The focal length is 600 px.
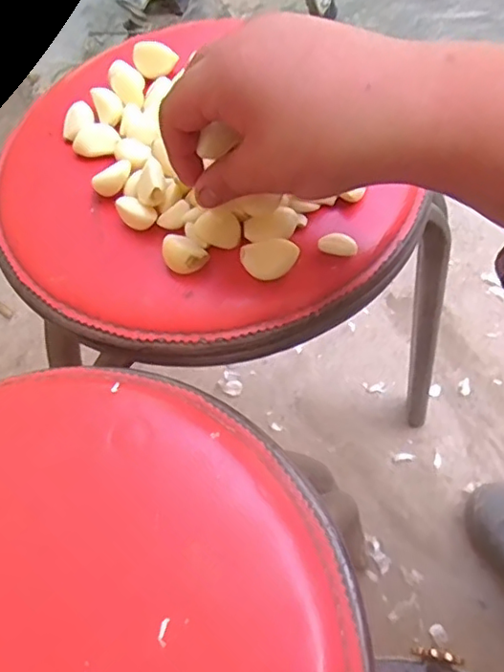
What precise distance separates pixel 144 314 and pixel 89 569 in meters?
0.134

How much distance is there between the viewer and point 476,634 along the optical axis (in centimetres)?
62.8

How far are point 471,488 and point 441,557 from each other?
87mm

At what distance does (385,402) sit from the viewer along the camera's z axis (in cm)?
75.5

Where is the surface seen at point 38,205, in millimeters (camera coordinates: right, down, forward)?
(-138, -84, 384)

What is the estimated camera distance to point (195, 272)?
0.340m

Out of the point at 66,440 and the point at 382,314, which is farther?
the point at 382,314

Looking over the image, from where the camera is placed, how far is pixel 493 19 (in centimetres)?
116.8

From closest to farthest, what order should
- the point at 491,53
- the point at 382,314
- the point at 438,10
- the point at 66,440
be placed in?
the point at 491,53
the point at 66,440
the point at 382,314
the point at 438,10

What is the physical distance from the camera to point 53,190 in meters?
0.388

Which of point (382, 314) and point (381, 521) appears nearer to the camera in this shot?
point (381, 521)

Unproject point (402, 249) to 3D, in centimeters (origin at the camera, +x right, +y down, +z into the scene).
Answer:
(8.8, -5.1, 35.5)

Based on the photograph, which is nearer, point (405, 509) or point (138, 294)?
point (138, 294)

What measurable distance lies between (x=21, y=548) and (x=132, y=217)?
0.188 meters

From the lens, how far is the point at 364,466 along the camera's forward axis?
720 millimetres

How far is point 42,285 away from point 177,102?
143 millimetres

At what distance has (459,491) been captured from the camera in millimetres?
703

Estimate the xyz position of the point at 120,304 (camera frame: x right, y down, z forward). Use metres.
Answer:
(-0.074, -0.018, 0.340)

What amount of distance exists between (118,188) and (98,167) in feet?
0.101

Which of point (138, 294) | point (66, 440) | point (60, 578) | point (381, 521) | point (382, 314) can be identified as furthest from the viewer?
point (382, 314)

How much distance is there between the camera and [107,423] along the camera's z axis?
30.7 cm

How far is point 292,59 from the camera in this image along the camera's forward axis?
0.242 meters

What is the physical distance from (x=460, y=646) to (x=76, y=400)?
1.693 ft
